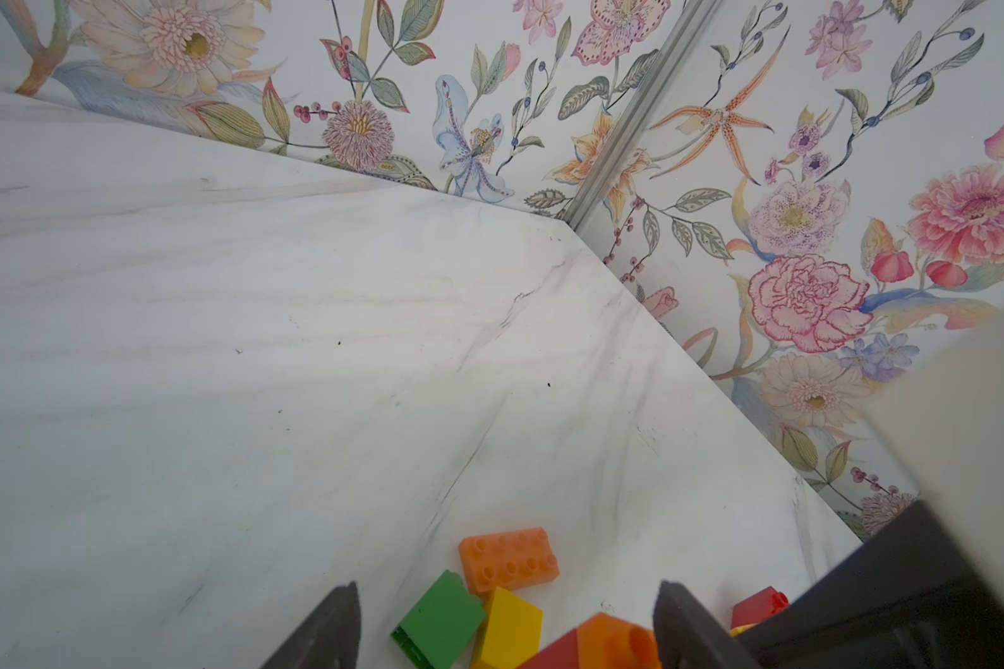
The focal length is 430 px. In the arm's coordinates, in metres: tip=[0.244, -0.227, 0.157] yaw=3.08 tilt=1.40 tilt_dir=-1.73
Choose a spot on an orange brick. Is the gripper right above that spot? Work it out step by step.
Orange brick: at (509, 559)
Going straight down, the gripper lands: below the image
Error right in the image ≈ 0.072 m
Error up in the image ≈ 0.096 m
Image right, in the arm's axes = (cos(yaw), sin(yaw)) = (cos(3.08), sin(3.08)) = (-0.998, 0.062)
Image up, in the arm's axes = (-sin(yaw), cos(yaw)) = (-0.062, -0.998)
Move = error right × image right + error up × image up = 0.072 × (-0.998, 0.062) + 0.096 × (-0.062, -0.998) = (-0.078, -0.091) m
New position = tip + move = (0.244, -0.227) + (-0.078, -0.091) = (0.166, -0.318) m
Length of the move = √((-0.078)² + (-0.091)²) = 0.120 m
Lined up (within 0.02 m)? 0.120 ≥ 0.02, so no
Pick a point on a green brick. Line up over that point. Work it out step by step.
Green brick: at (446, 617)
Going straight down, the gripper lands: below the image
Error right in the image ≈ 0.033 m
Error up in the image ≈ 0.054 m
Image right, in the arm's axes = (cos(yaw), sin(yaw)) = (cos(3.08), sin(3.08)) = (-0.998, 0.062)
Image up, in the arm's axes = (-sin(yaw), cos(yaw)) = (-0.062, -0.998)
Move = error right × image right + error up × image up = 0.033 × (-0.998, 0.062) + 0.054 × (-0.062, -0.998) = (-0.036, -0.052) m
New position = tip + move = (0.244, -0.227) + (-0.036, -0.052) = (0.208, -0.279) m
Length of the move = √((-0.036)² + (-0.052)²) = 0.063 m
Lined up before the move (within 0.02 m)? 0.063 ≥ 0.02, so no
